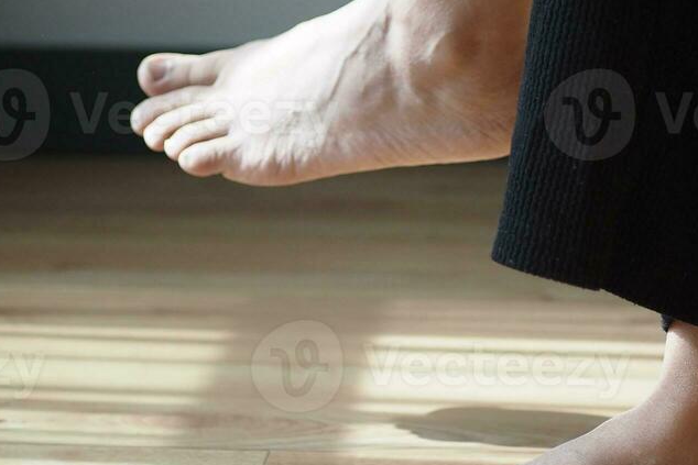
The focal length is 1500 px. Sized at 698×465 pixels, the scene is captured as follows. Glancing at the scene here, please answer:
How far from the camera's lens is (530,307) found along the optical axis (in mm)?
1326

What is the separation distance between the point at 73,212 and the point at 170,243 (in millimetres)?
163

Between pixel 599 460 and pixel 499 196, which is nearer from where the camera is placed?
pixel 599 460

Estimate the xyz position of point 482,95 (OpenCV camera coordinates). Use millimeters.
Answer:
(91, -94, 1018)

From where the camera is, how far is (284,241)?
1524 millimetres

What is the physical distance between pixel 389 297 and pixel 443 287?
61 millimetres

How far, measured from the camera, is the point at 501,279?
1.40m

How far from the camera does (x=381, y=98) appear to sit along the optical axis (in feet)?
3.45

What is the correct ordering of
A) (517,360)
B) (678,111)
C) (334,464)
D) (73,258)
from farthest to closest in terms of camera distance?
(73,258) → (517,360) → (334,464) → (678,111)

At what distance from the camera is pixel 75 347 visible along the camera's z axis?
122 cm

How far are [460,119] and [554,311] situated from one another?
33 centimetres

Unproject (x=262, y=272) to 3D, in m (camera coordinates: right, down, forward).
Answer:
(-0.08, 0.04, 1.42)

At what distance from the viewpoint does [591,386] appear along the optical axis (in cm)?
113

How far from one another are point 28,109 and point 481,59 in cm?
103

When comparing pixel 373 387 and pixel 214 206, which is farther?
pixel 214 206

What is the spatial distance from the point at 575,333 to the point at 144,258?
0.45m

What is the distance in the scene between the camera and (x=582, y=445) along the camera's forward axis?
84 cm

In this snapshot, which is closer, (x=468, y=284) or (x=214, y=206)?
(x=468, y=284)

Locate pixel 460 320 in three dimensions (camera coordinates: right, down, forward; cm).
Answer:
(10, 8, 129)

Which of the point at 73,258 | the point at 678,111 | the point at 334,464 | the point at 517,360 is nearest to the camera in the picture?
the point at 678,111

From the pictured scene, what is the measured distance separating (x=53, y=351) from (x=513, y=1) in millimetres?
485

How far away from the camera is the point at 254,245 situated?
4.95 feet

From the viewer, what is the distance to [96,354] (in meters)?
1.20
